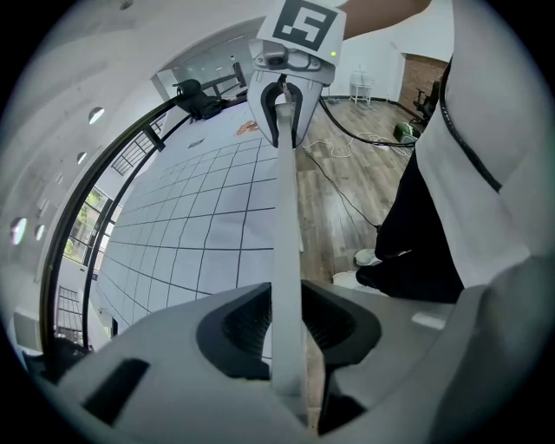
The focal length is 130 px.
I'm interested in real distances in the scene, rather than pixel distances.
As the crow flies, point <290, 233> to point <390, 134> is 2474 mm.
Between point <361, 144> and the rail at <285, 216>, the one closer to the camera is the rail at <285, 216>.
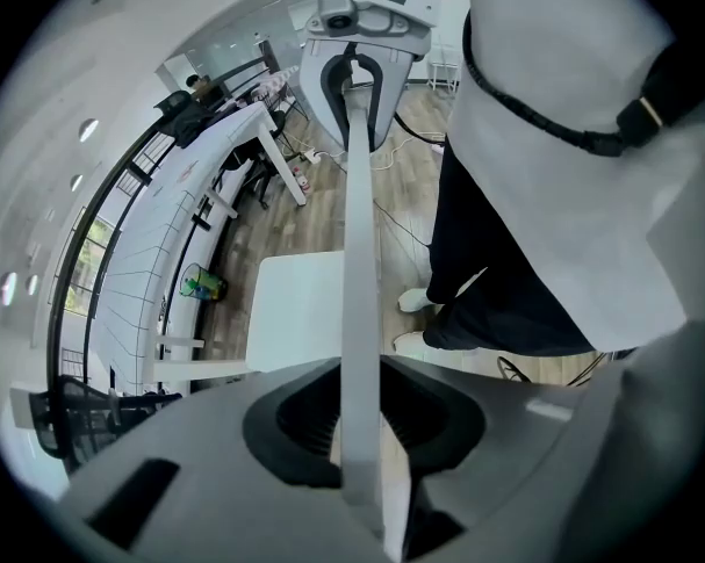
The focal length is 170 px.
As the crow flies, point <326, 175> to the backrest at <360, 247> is 1505 mm.
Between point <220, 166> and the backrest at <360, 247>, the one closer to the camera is the backrest at <360, 247>.
